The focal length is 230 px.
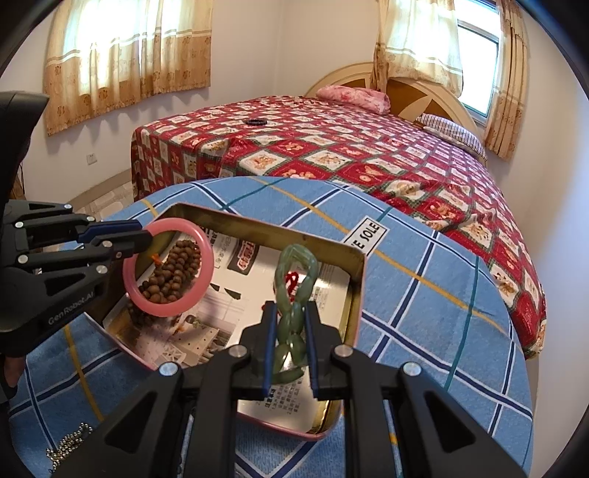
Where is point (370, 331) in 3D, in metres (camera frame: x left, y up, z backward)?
(-0.071, -0.070, -0.175)

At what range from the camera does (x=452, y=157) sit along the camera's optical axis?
2.679 ft

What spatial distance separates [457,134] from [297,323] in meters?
1.904

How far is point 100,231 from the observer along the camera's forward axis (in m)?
0.120

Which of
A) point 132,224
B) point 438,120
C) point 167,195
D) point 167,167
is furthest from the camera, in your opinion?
point 438,120

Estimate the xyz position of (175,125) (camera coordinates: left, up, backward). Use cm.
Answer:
(43.9, 49.4, -70.8)

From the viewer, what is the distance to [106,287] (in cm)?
9.6

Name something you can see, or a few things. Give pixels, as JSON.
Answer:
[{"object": "metal tin", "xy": [351, 294]}, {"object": "green jade bracelet", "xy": [293, 291]}, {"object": "silver bead chain", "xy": [70, 443]}, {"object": "pink bangle", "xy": [206, 279]}]

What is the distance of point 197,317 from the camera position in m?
0.174

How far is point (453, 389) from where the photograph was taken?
0.125 meters

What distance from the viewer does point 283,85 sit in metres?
2.145

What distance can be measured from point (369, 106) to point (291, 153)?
1.479 meters

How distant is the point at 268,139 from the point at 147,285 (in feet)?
1.593

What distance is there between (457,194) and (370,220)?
1.193ft

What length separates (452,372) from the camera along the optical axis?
0.138 meters

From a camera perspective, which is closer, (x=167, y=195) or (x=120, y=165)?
(x=167, y=195)

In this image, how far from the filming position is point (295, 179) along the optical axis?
1.107ft

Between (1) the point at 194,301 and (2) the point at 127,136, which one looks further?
(2) the point at 127,136
